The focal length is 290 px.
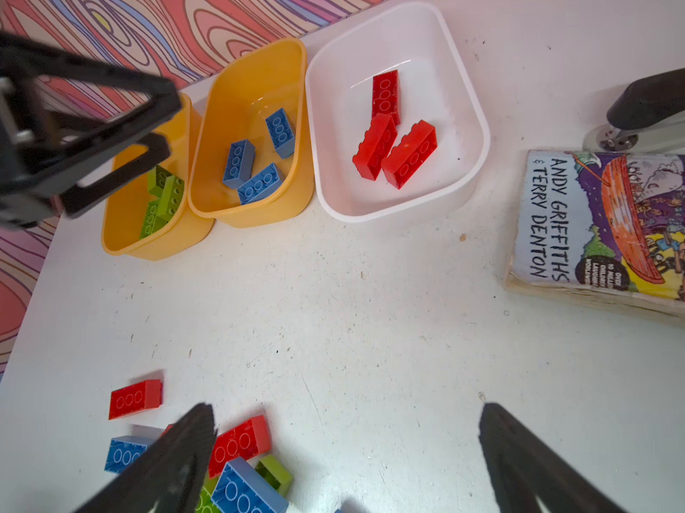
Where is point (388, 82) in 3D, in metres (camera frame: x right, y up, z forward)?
(0.057, 0.200, 0.351)

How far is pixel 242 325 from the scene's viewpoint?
1.172 feet

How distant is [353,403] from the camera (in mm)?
280

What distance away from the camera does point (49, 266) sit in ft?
1.907

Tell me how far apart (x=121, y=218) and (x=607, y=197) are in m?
0.597

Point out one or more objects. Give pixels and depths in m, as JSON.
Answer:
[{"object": "paperback book", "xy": [643, 231], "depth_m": 0.212}, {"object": "stapler", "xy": [677, 101], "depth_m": 0.206}]

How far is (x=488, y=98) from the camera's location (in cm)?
32.3

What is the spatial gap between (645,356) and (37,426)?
0.756 m

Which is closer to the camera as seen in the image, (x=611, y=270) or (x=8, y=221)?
(x=8, y=221)

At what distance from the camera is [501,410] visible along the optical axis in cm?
8.6

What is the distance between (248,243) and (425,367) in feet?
0.879

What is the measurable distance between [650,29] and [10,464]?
0.971 m

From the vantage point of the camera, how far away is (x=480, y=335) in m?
0.256

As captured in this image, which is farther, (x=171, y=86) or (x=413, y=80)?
(x=413, y=80)

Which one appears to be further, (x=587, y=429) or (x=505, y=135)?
(x=505, y=135)

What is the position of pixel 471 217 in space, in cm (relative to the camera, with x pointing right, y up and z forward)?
(13.0, 3.7, 29.0)

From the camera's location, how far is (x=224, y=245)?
0.410 metres

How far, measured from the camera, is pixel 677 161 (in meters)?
0.222
